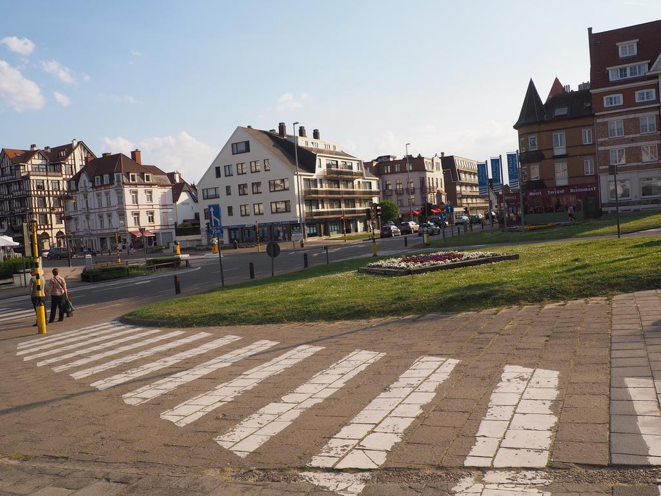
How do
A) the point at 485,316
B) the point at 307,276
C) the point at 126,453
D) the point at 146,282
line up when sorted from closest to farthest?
the point at 126,453 → the point at 485,316 → the point at 307,276 → the point at 146,282

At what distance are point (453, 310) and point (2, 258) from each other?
42393 millimetres

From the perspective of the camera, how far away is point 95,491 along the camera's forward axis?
487 centimetres

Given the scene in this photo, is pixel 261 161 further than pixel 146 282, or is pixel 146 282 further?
pixel 261 161

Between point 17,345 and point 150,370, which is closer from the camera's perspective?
point 150,370

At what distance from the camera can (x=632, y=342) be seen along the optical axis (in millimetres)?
7863

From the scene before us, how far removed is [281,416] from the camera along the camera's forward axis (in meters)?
6.35

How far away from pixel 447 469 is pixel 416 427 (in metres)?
0.93

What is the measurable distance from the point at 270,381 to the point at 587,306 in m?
6.24

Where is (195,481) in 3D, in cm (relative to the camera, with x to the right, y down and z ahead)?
(-113, 195, 491)

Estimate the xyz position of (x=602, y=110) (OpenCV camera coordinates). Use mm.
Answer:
(24395, -12357, 52594)

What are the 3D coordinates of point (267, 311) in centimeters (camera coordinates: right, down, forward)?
(-151, 153, 1411)

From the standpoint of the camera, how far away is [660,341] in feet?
25.3

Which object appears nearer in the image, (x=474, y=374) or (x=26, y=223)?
(x=474, y=374)

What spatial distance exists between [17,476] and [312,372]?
12.6 ft

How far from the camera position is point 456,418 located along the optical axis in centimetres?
575

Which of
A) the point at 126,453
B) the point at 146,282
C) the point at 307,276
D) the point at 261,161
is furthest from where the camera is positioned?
the point at 261,161

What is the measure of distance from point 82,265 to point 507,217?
39665 millimetres

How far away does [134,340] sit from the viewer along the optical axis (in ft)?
42.4

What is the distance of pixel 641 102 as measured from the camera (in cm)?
5109

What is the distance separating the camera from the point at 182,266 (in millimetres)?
43125

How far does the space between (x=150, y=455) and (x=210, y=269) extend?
3290 cm

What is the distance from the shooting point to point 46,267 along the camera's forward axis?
55.4 metres
